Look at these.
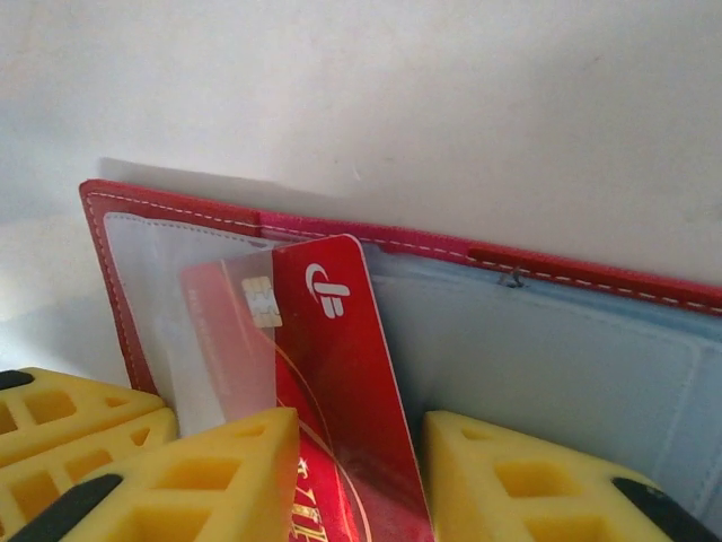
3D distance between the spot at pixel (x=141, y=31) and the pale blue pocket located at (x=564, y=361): 110 mm
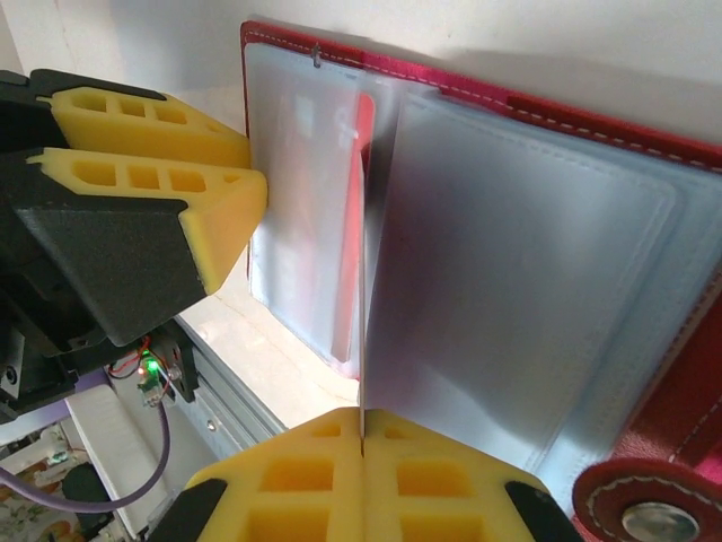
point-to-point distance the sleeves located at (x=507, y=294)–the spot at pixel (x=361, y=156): 51 mm
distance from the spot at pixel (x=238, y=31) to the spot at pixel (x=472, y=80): 96 mm
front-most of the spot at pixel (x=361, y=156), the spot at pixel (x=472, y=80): The spot at pixel (x=472, y=80)
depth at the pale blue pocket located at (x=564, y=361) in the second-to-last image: 73 mm
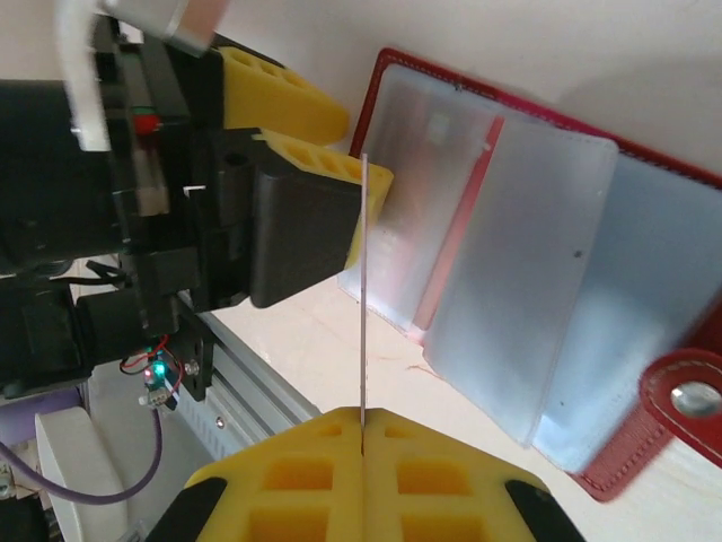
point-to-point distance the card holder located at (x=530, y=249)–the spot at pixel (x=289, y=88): 113 mm
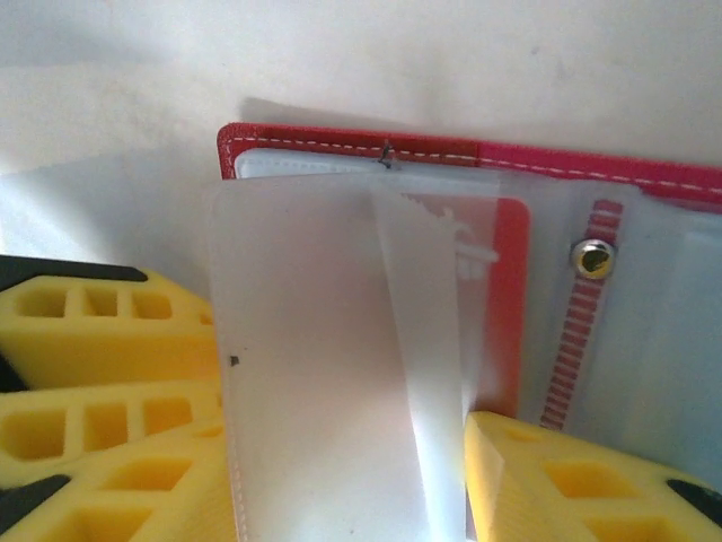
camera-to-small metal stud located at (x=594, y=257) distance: 66 mm
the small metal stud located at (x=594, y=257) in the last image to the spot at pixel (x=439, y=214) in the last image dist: 24 mm
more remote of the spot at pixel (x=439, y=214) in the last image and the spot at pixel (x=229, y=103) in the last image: The spot at pixel (x=229, y=103) in the last image
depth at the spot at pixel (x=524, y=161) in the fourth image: 72 mm
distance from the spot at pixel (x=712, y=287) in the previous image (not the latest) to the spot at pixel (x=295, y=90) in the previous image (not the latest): 156 mm
